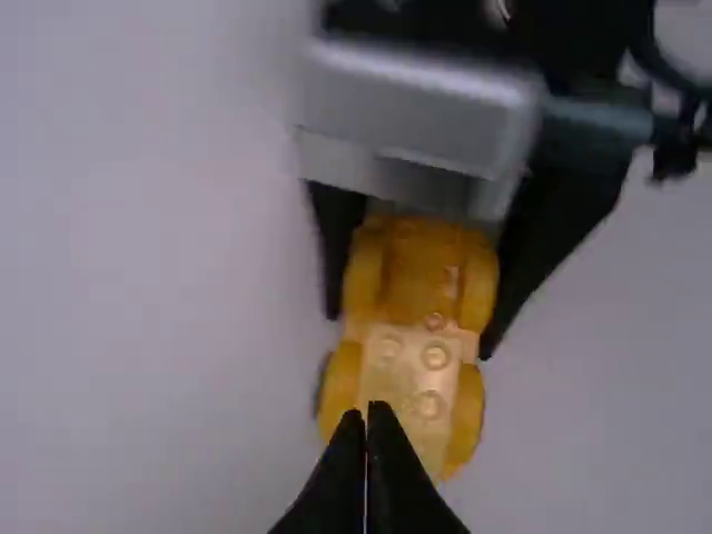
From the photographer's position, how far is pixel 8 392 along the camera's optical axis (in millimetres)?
185

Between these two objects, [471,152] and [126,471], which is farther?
[126,471]

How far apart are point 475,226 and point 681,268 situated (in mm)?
106

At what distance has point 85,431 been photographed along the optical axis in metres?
0.180

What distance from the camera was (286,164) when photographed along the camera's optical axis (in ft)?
0.711

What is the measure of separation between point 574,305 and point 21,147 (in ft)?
0.932

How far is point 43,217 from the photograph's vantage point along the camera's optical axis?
0.689 ft

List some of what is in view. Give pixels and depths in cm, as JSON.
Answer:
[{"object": "pale block", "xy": [406, 378], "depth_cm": 15.3}]

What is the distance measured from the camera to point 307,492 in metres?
0.060

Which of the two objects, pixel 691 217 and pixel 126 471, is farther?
pixel 691 217

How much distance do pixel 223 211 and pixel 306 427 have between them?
0.108 m

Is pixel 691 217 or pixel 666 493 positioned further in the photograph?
pixel 691 217

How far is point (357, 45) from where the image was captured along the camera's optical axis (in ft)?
0.259

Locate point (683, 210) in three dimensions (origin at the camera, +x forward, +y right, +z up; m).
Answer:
(0.206, 0.153, 0.029)

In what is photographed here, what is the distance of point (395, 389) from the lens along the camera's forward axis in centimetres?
15.2

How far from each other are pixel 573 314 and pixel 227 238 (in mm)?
162

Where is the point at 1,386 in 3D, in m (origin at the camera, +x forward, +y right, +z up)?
(0.186, -0.157, -0.050)

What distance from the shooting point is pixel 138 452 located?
17.7 centimetres
